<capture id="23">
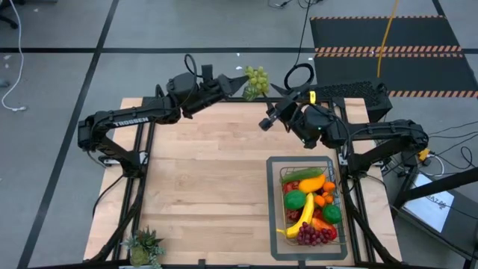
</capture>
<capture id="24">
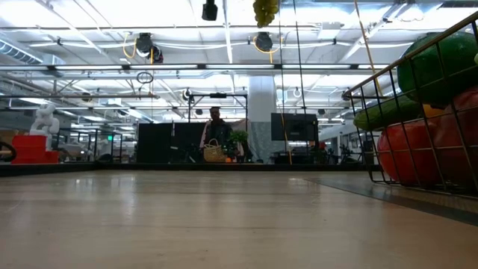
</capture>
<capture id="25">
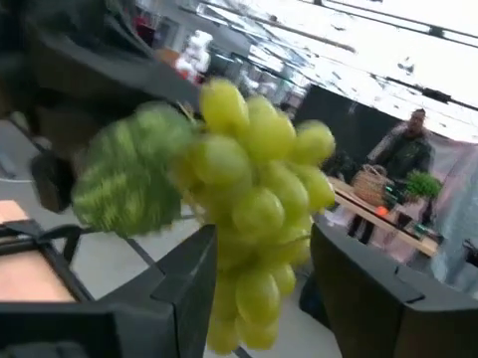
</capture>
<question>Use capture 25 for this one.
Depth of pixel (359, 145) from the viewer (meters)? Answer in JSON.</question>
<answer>{"result_m": 3.52}</answer>
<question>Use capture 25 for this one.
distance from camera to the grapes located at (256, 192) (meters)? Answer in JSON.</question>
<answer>{"result_m": 0.11}</answer>
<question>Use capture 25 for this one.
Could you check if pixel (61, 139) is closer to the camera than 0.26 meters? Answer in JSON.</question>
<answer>{"result": true}</answer>
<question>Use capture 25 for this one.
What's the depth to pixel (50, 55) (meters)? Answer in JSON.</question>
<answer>{"result_m": 0.12}</answer>
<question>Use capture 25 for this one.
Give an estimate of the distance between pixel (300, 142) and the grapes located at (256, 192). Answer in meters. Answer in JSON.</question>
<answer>{"result_m": 0.03}</answer>
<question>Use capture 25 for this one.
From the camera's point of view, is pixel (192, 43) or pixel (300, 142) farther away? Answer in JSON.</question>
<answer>{"result": "pixel (192, 43)"}</answer>
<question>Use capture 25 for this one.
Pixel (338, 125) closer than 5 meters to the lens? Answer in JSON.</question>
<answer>{"result": true}</answer>
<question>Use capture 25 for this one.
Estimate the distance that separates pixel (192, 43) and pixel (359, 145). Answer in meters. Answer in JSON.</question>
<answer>{"result_m": 2.07}</answer>
